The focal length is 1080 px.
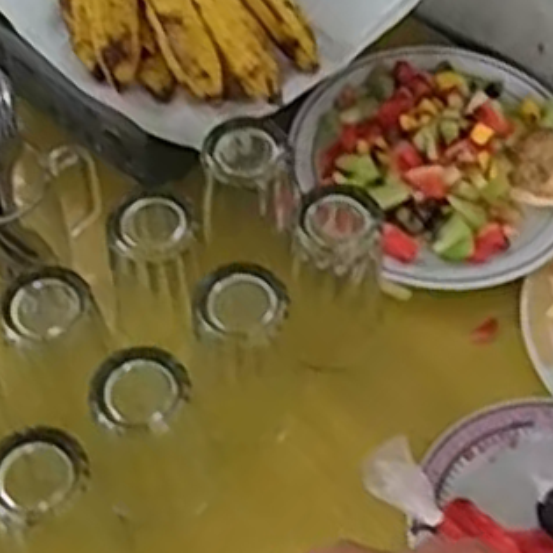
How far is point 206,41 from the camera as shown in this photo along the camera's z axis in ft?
2.345

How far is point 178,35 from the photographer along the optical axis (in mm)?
713

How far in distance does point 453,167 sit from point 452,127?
0.096 ft

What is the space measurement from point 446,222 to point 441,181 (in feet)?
0.096

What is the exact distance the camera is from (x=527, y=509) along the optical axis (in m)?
0.682

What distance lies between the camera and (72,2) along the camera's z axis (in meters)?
0.741

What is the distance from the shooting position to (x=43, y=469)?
24.60 inches

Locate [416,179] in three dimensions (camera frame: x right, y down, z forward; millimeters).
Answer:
(101, -69, 779)

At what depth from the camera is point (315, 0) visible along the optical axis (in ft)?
2.597

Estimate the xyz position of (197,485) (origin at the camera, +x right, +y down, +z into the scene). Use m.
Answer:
(-0.051, 0.135, 0.690)

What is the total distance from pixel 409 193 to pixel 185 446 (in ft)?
0.816

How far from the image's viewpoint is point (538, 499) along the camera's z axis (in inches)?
26.77

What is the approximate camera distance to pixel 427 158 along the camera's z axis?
2.555 ft

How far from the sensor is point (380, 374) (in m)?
0.753

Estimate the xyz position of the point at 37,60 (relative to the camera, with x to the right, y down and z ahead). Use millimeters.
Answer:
(-173, -156, 784)
